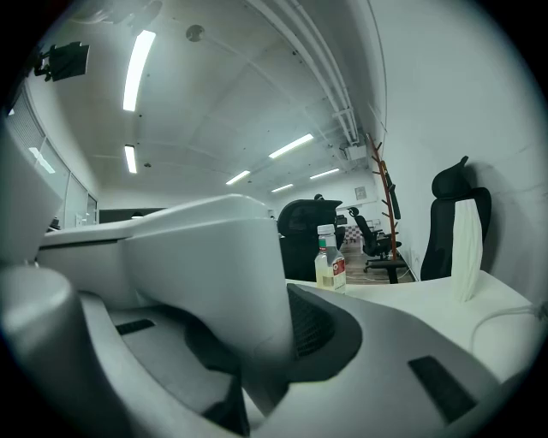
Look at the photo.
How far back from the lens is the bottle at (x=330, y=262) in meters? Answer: about 0.27 metres
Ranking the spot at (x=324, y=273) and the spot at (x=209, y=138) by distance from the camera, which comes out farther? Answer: the spot at (x=209, y=138)
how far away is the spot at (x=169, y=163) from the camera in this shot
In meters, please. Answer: about 3.58 metres
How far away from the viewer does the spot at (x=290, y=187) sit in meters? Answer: about 5.39 metres
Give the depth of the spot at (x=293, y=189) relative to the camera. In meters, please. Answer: about 5.37 metres
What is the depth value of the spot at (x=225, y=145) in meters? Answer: about 3.51 metres
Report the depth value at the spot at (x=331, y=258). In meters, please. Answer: about 0.27 metres
